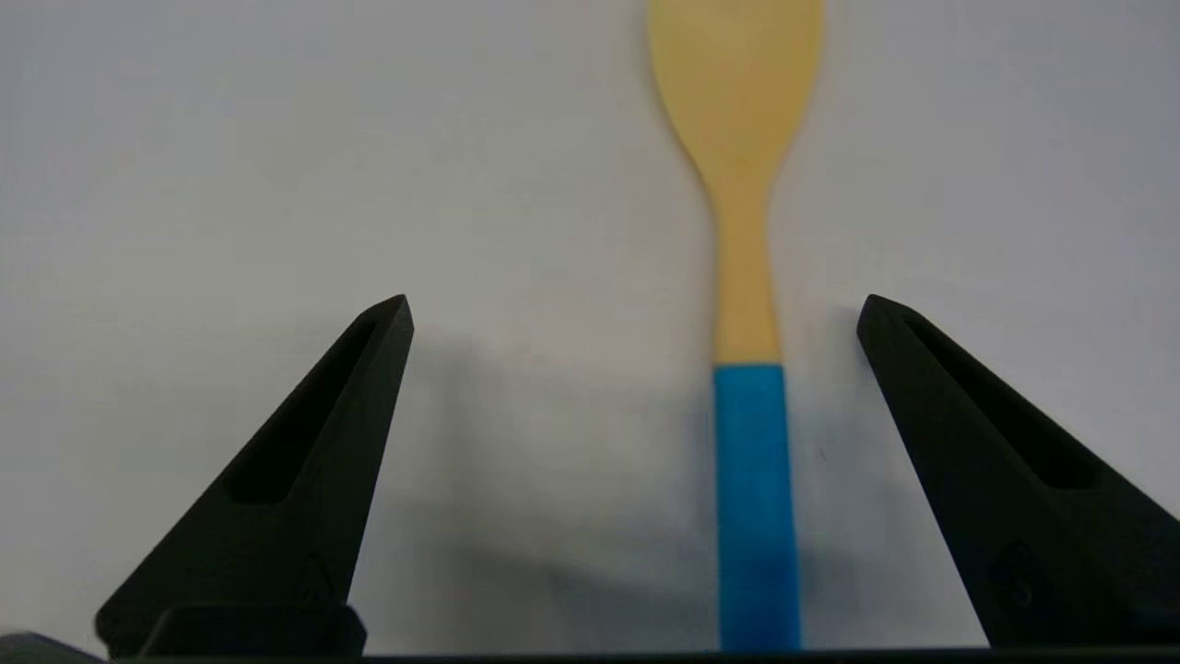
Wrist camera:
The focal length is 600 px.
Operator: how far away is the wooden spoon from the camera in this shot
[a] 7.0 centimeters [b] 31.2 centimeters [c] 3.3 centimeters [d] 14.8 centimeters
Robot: d
